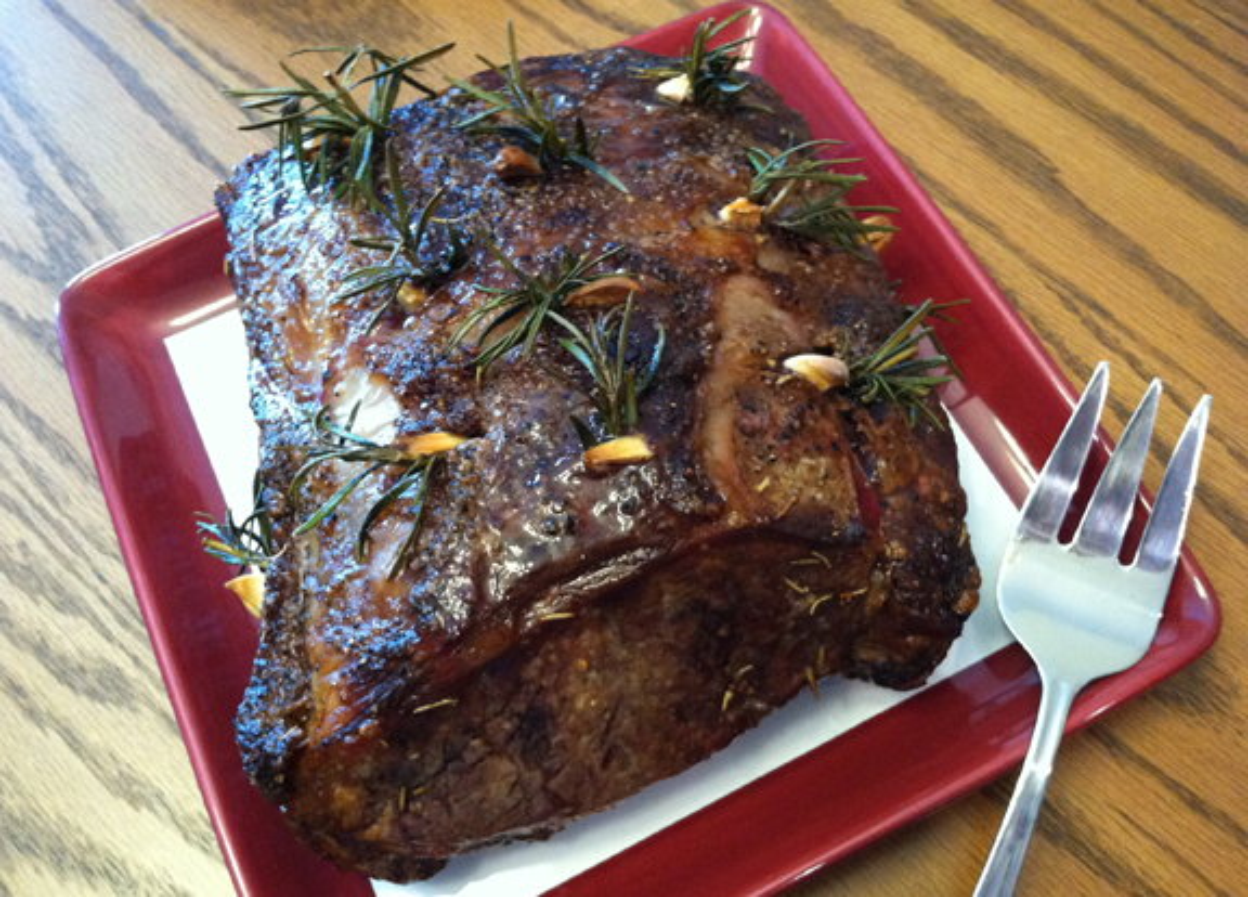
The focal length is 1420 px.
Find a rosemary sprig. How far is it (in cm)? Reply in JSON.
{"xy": [336, 113], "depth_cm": 36.6}
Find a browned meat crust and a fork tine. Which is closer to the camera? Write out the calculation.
Browned meat crust: at (542, 544), depth ≈ 31.1 cm
Fork tine: at (1119, 484), depth ≈ 37.8 cm
Compare the depths: 31.1 < 37.8
Closer: browned meat crust
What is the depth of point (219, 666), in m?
0.37
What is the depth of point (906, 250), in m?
0.42
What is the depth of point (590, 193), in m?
0.35
